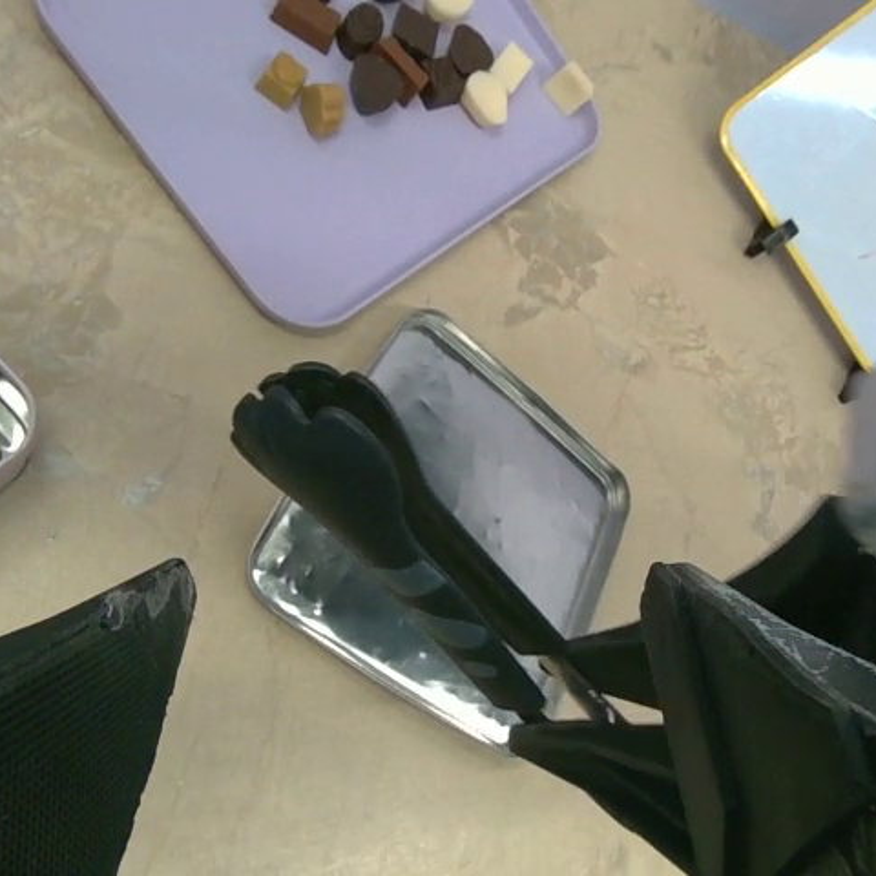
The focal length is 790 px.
Is the lilac tray near (x=294, y=203) within 0.05 meters of the gripper's line of approach?
no
Say whether the arm needs to shift left or right to align with the box near (x=15, y=407).
left
Along the approach axis only, how far from the fingertips to the lilac tray near (x=294, y=203) (m)? Digits only.
0.296
Please report the distance between the lens and the box near (x=15, y=407). In m, please. Digits only.
0.295
